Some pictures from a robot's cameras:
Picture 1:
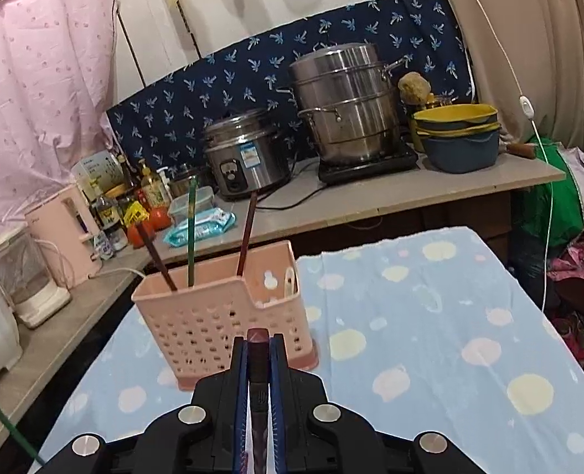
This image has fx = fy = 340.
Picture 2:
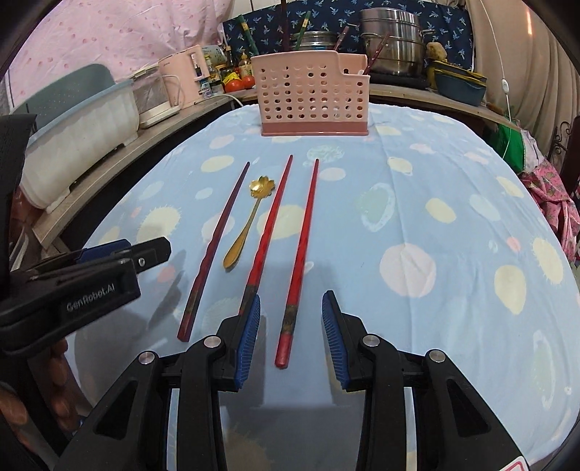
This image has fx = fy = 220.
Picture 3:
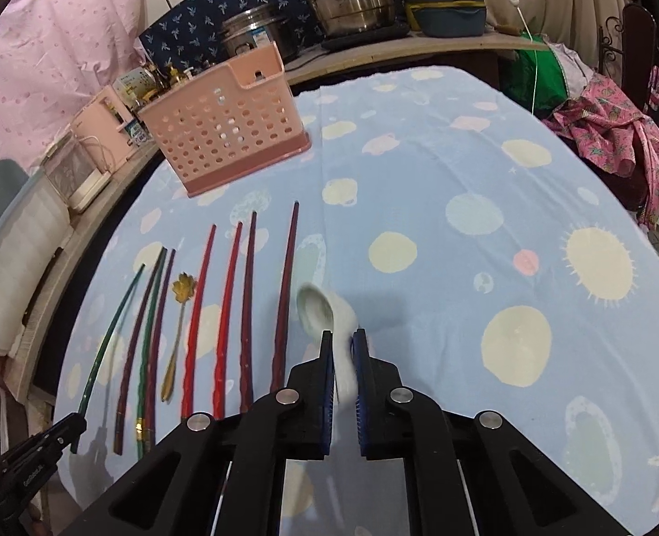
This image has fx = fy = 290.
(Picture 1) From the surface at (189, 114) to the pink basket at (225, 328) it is 113.6 cm.
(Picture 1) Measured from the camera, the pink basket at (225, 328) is 36.4 cm away.
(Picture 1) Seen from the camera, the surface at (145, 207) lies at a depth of 123.3 cm.
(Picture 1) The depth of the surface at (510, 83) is 91.5 cm.
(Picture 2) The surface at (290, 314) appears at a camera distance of 13.8 cm.
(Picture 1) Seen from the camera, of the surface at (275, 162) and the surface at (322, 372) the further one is the surface at (275, 162).
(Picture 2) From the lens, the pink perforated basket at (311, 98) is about 30.5 cm away.
